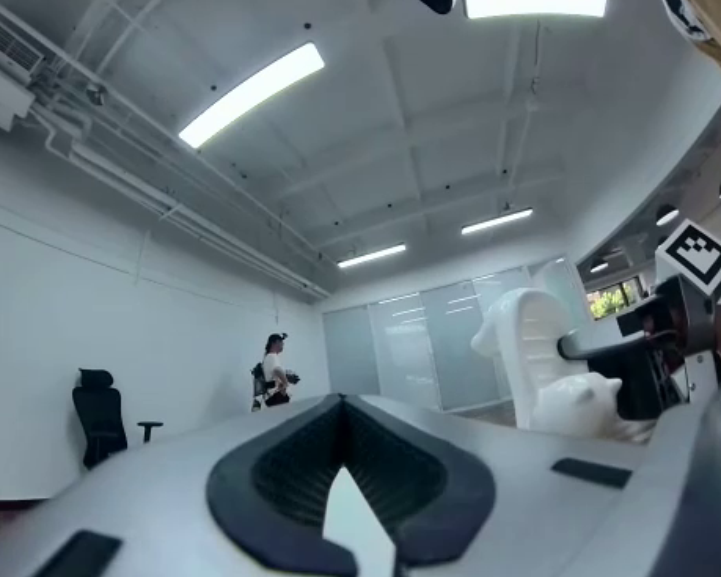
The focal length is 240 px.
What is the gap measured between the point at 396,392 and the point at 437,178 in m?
3.99

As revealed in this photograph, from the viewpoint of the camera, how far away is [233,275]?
3.24m

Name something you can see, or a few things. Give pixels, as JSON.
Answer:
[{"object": "soap dish", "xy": [544, 357]}]

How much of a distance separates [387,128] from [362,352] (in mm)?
4075

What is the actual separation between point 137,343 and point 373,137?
361.2 cm

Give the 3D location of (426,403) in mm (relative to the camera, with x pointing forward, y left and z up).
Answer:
(4238, -1276, -2182)

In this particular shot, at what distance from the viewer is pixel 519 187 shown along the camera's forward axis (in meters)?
3.91

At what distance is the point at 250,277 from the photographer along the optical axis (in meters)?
3.60

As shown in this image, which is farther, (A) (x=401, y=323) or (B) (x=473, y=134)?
(A) (x=401, y=323)

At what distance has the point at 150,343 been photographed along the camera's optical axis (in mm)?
1837

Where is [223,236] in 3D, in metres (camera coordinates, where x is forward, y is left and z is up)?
(2.535, 1.630, 0.624)

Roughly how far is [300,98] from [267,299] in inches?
120.74

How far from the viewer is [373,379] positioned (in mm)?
4678

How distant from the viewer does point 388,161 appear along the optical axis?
3211 millimetres

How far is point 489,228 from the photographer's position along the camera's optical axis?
470.8 cm

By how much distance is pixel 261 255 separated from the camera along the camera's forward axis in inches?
125.11

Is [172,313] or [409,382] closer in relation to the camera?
[172,313]

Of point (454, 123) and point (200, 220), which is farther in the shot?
point (454, 123)
